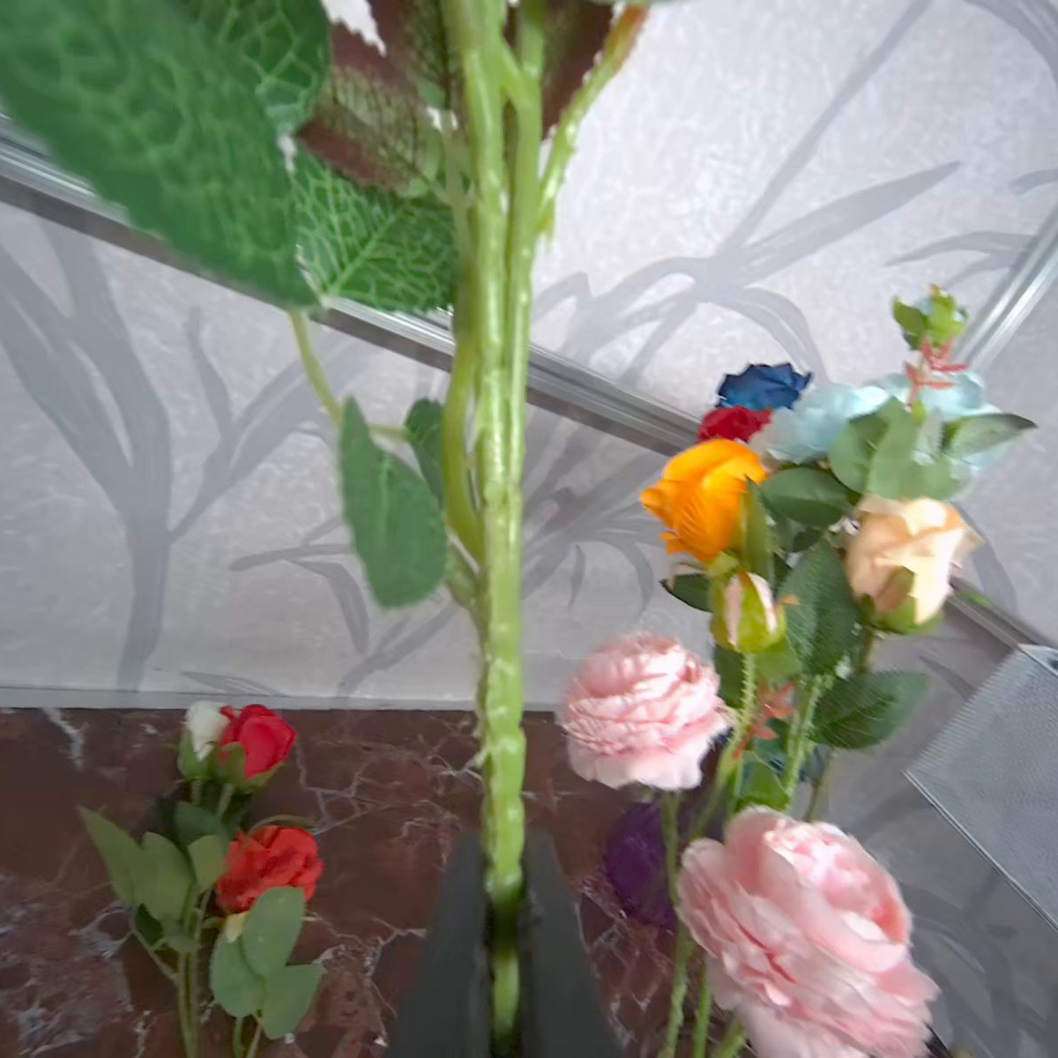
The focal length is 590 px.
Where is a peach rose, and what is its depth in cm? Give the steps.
Location: (795, 916)
Edges: (714, 985), (903, 903)
Span in pixels = √((903 - 714)² + (985 - 903)²) = 206 px
Actual span ≈ 6.6 cm
Depth = focal length × actual span / span in pixels = 590 × 6.6 / 206 = 18.9 cm
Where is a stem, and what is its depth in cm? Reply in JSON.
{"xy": [308, 354], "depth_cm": 46.3}
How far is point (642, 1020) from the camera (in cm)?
50.1
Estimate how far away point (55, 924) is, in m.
0.380
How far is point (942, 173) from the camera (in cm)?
60.1
